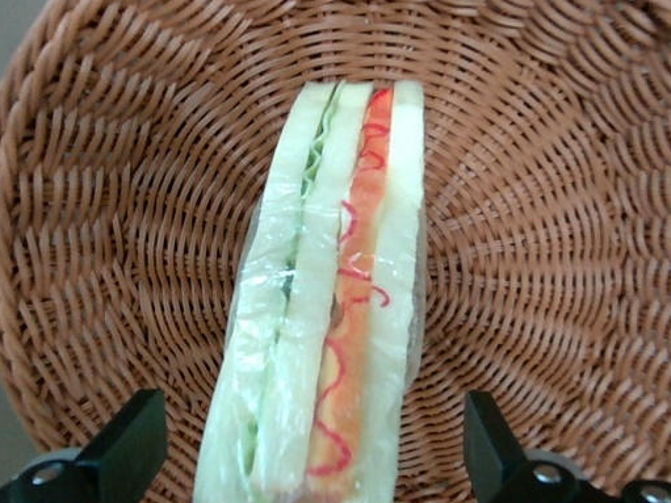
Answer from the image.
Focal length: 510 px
Estimate the camera's range to pixel (x=214, y=485).
=> Roughly 4.9 inches from the viewpoint.
how far away is pixel (x=361, y=247) from the camera in this shot
=> Looks like 5.8 inches.
Using depth, how far is pixel (x=53, y=49) from pixel (x=268, y=84)?
=> It comes to 3.0 inches.
